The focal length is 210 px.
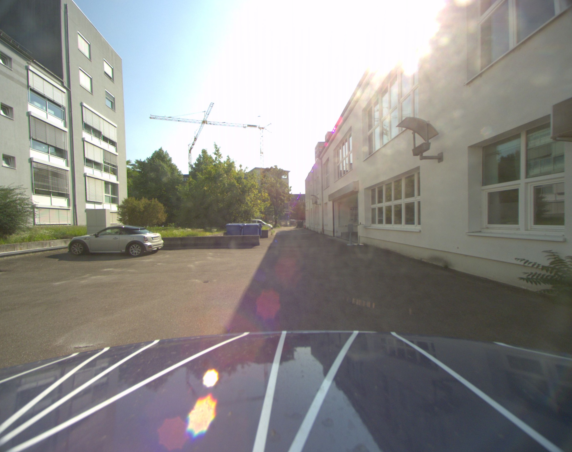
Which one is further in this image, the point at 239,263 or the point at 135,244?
the point at 135,244

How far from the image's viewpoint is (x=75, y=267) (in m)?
7.95

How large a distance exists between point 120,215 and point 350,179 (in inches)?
796

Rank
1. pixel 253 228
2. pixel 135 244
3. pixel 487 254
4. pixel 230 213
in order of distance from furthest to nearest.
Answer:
1. pixel 230 213
2. pixel 253 228
3. pixel 135 244
4. pixel 487 254

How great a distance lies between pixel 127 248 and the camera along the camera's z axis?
9357mm

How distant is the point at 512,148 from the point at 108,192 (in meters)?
28.6

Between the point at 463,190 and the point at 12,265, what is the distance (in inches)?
582

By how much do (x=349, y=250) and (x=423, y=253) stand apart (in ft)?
12.7

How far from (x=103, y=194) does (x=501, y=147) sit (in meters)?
27.6

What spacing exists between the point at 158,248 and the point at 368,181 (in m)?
11.0

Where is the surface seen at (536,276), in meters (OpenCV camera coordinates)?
(4.42, 0.88, 3.77)

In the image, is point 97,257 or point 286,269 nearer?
point 286,269

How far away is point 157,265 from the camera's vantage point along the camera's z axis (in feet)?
27.2

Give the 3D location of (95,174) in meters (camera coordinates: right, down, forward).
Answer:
(-17.90, -4.89, 19.84)

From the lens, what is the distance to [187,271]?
7.21 m

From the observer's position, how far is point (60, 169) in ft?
52.7

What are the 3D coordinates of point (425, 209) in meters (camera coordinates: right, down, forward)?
(4.36, -0.51, 6.64)

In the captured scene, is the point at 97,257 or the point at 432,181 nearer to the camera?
the point at 432,181

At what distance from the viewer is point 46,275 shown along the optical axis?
682cm

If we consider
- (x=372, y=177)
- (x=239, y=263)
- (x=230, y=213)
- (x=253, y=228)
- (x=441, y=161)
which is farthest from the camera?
(x=230, y=213)

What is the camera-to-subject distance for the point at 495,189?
5.09m

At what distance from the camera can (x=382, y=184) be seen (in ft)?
31.5

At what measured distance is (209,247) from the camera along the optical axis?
1184cm
